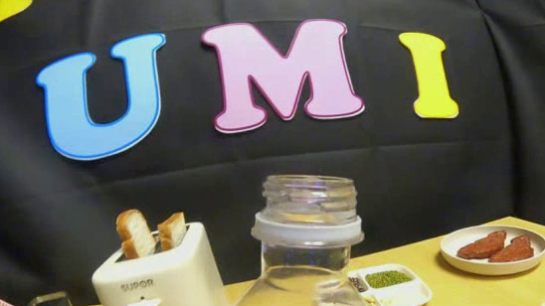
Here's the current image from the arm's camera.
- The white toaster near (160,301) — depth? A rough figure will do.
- Depth: 26 cm.
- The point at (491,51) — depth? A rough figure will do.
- Depth: 89 cm.
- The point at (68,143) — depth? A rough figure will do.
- Depth: 61 cm.
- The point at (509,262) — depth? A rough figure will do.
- Depth: 39 cm.
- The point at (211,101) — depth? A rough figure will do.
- Depth: 68 cm.
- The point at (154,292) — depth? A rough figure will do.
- Depth: 26 cm.
